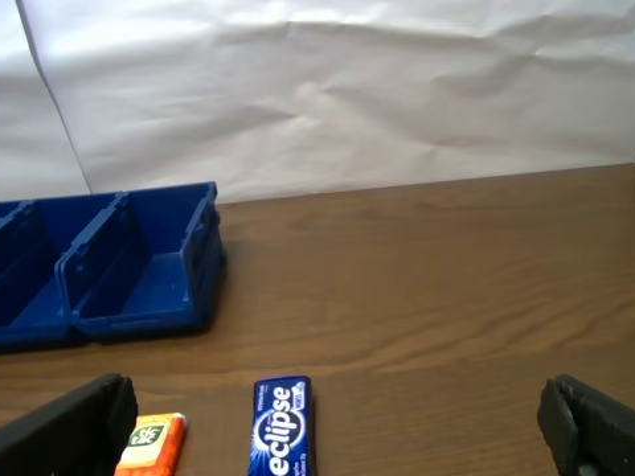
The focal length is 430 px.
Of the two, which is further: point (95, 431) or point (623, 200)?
point (623, 200)

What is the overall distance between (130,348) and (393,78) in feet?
1.43

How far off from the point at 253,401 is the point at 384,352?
0.11 metres

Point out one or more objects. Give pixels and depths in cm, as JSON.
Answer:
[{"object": "white sheet", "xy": [345, 91], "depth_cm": 56.4}]

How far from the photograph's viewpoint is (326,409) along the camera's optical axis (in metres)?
0.30

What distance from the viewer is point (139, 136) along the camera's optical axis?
0.58m

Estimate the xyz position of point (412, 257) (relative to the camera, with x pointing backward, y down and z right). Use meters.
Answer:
(-0.466, 0.021, 0.103)

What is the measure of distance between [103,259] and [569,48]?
605mm

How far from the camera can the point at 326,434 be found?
282 millimetres

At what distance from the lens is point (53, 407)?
76 mm

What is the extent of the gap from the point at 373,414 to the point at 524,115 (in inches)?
19.17

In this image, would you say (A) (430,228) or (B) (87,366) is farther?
(A) (430,228)

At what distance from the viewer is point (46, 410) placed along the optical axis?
75 millimetres

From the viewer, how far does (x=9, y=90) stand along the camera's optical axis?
0.54 m

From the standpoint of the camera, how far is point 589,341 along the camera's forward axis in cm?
33.0

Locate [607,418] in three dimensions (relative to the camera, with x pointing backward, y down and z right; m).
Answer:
(-0.073, 0.032, 0.052)

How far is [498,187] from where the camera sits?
60.9cm

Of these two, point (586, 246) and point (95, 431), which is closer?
point (95, 431)
